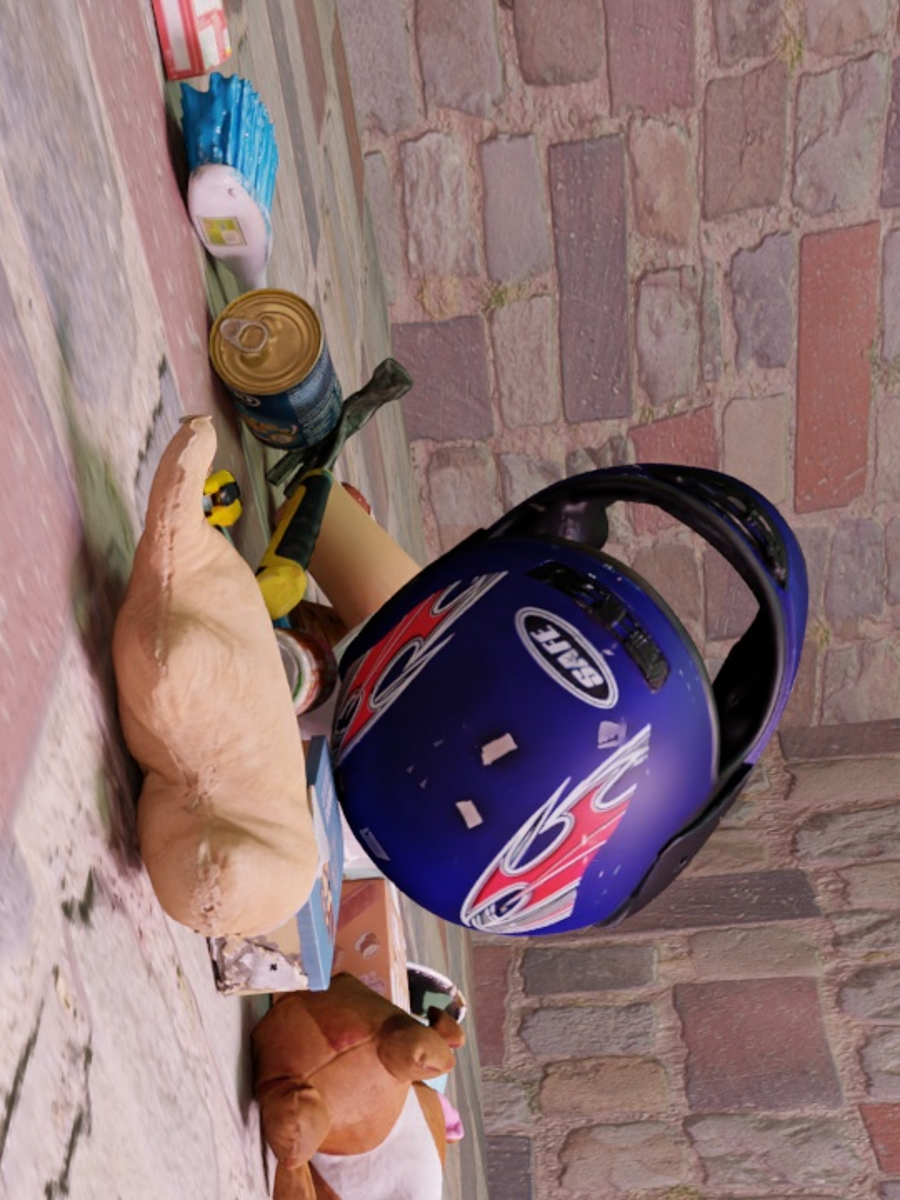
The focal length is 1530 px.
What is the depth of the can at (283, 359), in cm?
104.7
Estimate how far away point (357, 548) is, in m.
1.166
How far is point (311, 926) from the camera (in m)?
0.835
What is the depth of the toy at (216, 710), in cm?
67.4
